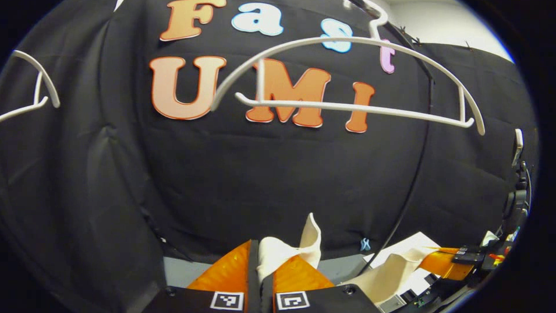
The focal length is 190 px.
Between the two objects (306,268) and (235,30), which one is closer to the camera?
(306,268)

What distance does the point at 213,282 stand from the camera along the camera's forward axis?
0.245ft

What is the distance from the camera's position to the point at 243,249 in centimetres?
12.0

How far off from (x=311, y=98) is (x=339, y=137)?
0.774ft

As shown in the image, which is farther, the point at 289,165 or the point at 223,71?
the point at 289,165

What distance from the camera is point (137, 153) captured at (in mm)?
685

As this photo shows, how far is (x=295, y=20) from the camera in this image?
2.018ft

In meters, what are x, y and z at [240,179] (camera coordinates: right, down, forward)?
(-0.167, 0.115, 0.808)

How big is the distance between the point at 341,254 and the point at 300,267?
141.7 centimetres

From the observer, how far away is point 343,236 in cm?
106.6

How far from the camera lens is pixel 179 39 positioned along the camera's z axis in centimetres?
53.1

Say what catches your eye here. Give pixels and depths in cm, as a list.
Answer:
- cream cloth [273, 253]: 11.2 cm

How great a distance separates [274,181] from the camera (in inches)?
33.16

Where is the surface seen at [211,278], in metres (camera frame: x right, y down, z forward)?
(-0.035, 0.078, 0.078)

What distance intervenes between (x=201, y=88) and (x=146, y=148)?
39.6 cm

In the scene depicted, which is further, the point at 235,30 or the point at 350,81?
the point at 350,81

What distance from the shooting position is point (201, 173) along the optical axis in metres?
0.76

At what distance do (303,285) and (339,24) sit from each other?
1.04 meters
